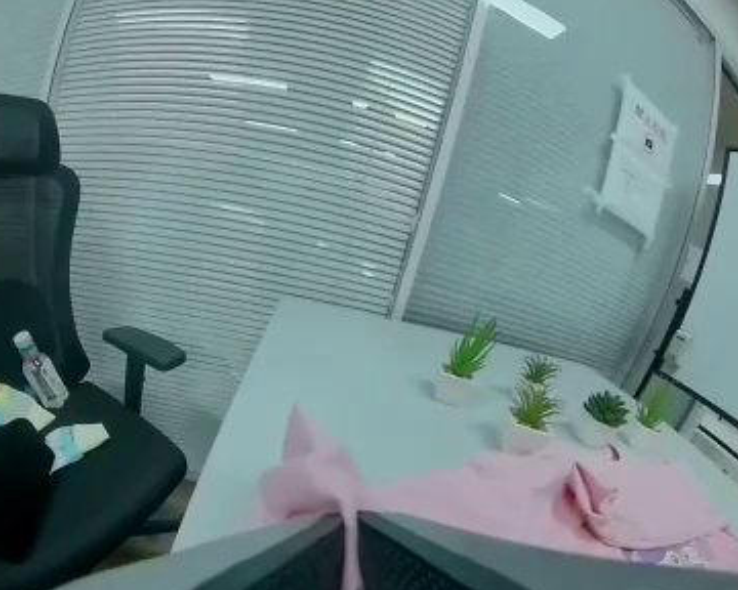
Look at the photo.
estimated depth of the spot at pixel (408, 224): 82.2 centimeters
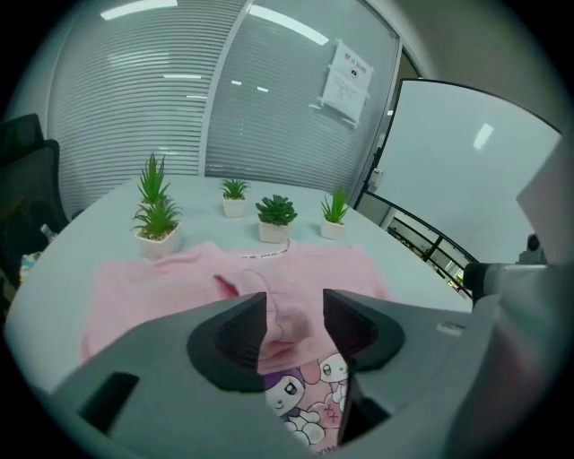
estimated depth of the spot at pixel (244, 160): 62.5 centimeters
